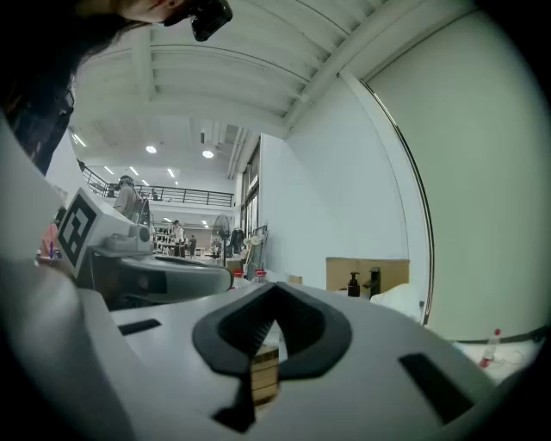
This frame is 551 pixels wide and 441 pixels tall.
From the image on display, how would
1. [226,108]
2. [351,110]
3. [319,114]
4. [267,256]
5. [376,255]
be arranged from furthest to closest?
[267,256], [226,108], [319,114], [351,110], [376,255]

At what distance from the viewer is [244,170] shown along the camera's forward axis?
5.73m

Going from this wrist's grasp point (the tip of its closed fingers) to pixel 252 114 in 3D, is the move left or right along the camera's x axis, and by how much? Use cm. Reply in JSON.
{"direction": "left", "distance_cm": 30.2}

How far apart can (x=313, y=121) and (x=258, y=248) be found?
69.09 inches

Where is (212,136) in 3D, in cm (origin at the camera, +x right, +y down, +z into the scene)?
(-240.8, -309.1, 414.2)

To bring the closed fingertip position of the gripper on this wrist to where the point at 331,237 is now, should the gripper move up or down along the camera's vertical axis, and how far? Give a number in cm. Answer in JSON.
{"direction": "down", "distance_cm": 10.0}

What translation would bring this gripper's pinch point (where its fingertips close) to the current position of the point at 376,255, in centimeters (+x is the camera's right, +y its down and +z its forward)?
(60.3, 16.7, 53.4)

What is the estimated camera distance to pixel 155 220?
16.597 ft

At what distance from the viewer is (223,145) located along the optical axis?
15.664 ft

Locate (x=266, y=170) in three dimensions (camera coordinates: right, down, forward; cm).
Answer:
(-18.8, -93.7, 247.7)

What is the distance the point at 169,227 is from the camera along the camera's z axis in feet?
16.54

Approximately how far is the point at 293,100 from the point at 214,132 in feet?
12.89

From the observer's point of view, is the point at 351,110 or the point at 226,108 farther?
the point at 226,108

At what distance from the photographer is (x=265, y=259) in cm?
218.2

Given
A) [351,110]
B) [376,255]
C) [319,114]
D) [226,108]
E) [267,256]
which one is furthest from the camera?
[267,256]

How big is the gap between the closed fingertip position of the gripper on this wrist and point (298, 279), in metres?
1.29

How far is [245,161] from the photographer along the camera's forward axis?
5180mm

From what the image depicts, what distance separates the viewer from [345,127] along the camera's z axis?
864 millimetres

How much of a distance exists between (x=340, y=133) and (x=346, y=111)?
218 millimetres

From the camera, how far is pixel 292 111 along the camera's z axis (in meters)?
1.42

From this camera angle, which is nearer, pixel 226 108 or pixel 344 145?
pixel 344 145

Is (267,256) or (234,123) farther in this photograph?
(267,256)

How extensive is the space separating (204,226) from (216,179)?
2430 millimetres

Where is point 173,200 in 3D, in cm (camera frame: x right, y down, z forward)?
(-486.5, -85.4, 519.8)

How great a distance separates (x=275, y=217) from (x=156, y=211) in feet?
20.96

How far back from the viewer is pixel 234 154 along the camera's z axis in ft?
16.15

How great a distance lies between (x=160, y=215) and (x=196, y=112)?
6.14 m
